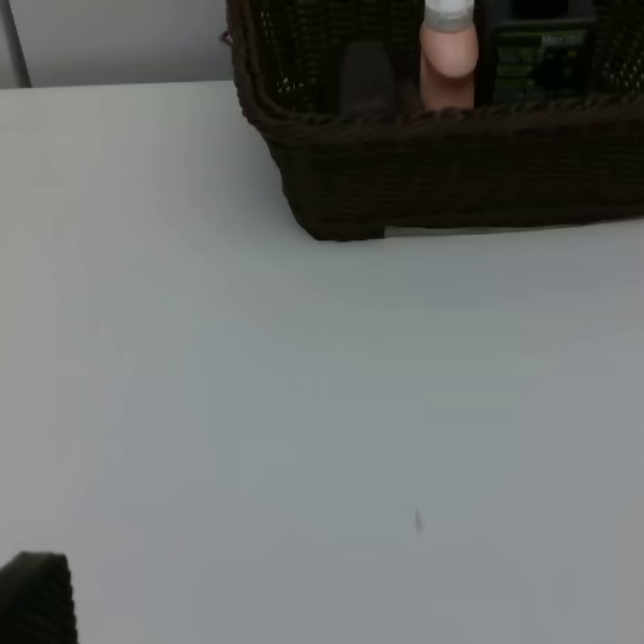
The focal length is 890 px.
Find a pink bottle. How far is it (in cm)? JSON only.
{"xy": [448, 33], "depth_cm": 50.9}
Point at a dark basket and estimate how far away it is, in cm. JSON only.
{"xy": [608, 154], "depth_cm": 51.2}
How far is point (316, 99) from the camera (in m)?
0.638
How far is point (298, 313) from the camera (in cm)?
51.2
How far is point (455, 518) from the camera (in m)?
0.428
